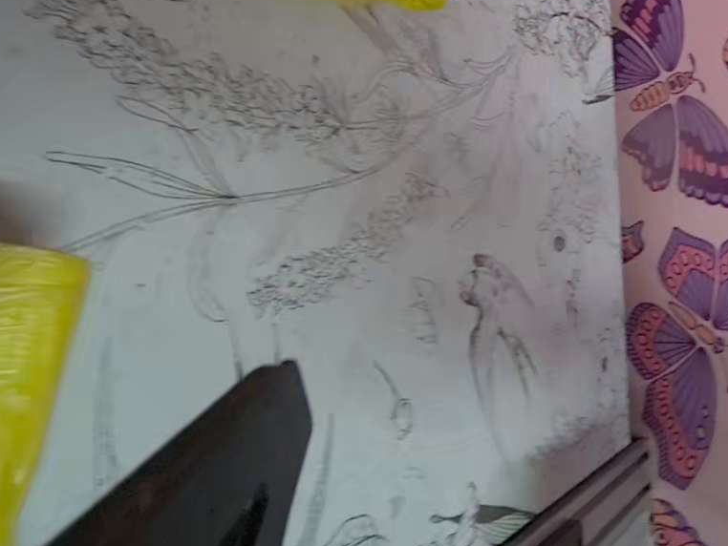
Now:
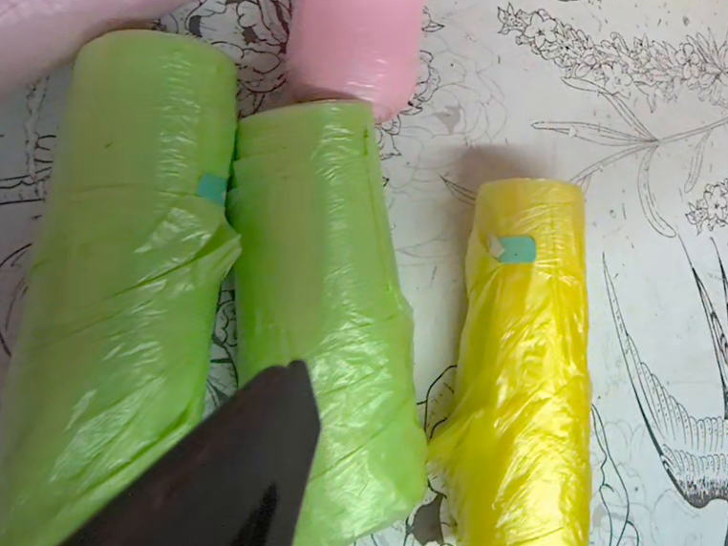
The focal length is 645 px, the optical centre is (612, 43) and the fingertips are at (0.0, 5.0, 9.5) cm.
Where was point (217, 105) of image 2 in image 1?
out of view
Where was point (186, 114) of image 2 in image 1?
out of view
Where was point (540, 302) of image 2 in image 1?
out of view
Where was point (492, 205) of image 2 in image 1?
out of view
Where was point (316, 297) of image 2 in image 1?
out of view
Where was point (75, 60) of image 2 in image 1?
out of view
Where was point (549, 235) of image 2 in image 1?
[7, 334]
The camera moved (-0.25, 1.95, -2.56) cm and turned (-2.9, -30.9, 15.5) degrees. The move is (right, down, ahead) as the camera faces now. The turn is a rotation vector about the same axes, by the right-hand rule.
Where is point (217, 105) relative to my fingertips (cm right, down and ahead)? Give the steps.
Match in image 1: out of view, so can't triangulate
Depth ≈ 22.1 cm
Right of the camera = (x − centre x) × depth / focal length = (217 − 612) × 22.1 / 645 = -13.5 cm
Down from the camera = (y − centre y) × depth / focal length = (105 − 43) × 22.1 / 645 = 2.1 cm
Offset = (right, down, depth) − fingertips = (-13.5, 2.1, 22.1) − (0.0, 5.0, 9.5) = (-13.5, -2.9, 12.6) cm
Between the fingers? no
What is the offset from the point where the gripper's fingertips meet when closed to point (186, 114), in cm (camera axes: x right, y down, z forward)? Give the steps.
Match in image 1: out of view, so can't triangulate
Depth ≈ 21.0 cm
Right of the camera = (x − centre x) × depth / focal length = (186 − 612) × 21.0 / 645 = -13.9 cm
Down from the camera = (y − centre y) × depth / focal length = (114 − 43) × 21.0 / 645 = 2.3 cm
Offset = (right, down, depth) − fingertips = (-13.9, 2.3, 21.0) − (0.0, 5.0, 9.5) = (-13.9, -2.7, 11.5) cm
Between the fingers? no
